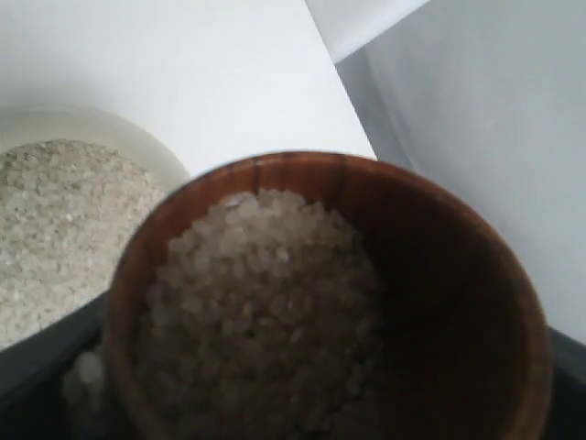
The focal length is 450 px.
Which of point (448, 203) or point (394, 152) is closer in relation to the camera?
point (448, 203)

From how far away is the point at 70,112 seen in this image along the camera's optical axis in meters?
0.22

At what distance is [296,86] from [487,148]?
0.571 feet

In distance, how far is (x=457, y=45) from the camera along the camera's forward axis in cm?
37.2

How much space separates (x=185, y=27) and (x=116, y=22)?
0.159 ft

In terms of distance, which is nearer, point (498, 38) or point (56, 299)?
point (56, 299)

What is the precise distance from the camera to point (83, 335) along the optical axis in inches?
3.13

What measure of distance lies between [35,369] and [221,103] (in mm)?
262

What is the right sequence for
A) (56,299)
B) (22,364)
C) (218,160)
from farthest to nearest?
(218,160), (56,299), (22,364)

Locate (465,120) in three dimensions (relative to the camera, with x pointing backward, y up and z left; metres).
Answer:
(-0.395, 0.071, -0.151)

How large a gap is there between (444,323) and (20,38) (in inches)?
9.88

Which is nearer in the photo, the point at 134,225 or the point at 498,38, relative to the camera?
the point at 134,225

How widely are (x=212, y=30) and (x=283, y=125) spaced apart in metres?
0.08

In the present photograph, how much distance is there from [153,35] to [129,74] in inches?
1.42

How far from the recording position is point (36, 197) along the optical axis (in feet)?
0.66

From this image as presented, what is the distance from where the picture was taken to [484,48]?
0.36m

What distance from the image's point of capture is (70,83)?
0.25m

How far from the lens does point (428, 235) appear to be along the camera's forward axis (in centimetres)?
9.7

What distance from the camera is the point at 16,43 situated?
237 millimetres

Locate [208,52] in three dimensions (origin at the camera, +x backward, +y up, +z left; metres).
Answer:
(-0.317, 0.104, 0.059)

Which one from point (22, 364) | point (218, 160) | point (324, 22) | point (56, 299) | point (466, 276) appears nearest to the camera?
point (22, 364)

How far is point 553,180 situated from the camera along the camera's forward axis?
0.37m

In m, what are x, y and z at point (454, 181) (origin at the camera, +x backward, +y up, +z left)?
(-0.427, 0.019, -0.153)
